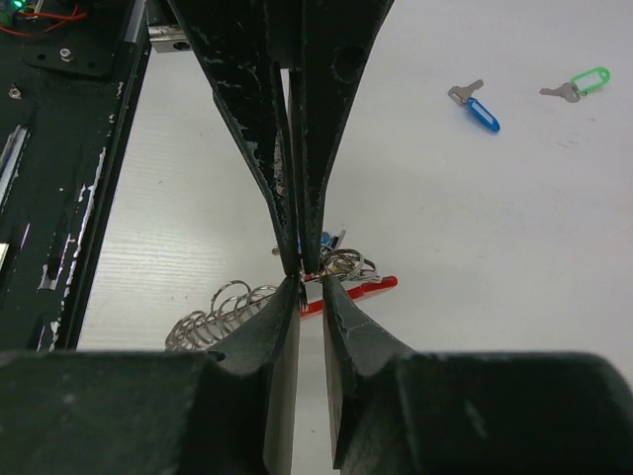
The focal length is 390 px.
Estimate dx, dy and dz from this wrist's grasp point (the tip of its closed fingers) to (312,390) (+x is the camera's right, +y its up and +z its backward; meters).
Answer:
(-0.001, -0.096, -0.138)

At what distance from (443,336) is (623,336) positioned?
0.602 ft

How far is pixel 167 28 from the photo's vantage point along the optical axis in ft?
0.426

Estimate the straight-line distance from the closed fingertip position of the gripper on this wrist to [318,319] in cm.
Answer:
16.4

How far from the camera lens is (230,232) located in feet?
1.040

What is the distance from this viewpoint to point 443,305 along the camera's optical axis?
331mm

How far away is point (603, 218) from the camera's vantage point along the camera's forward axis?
0.400 metres

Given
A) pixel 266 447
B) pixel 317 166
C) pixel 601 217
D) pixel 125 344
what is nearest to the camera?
pixel 266 447

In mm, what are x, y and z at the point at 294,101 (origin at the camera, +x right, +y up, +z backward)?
(-6, 36, -100)

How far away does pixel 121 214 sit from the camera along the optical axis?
1.001 ft

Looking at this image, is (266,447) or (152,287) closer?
(266,447)

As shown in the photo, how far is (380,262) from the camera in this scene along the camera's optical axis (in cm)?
33.3

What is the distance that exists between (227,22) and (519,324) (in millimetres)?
349

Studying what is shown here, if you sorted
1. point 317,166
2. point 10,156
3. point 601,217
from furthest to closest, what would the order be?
point 601,217 → point 10,156 → point 317,166

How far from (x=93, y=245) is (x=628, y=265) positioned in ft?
1.620

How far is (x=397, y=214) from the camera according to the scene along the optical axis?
0.353m

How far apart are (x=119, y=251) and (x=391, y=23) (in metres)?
0.376

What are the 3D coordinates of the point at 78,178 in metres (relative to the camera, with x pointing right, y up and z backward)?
(-0.190, 0.048, -0.306)

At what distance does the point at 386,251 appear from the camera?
0.338 m

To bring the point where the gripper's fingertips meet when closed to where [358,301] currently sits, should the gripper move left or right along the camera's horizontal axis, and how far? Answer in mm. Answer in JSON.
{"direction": "right", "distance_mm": 37}

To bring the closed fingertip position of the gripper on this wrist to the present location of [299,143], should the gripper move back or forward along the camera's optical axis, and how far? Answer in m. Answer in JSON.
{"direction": "back", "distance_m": 0.044}

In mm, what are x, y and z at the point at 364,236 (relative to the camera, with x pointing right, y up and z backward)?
(42, 2, -339)

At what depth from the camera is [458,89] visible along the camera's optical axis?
0.418 meters

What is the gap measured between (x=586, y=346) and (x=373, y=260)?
21.0 centimetres

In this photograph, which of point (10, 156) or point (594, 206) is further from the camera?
point (594, 206)

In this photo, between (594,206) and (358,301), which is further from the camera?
(594,206)

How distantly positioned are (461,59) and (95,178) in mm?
399
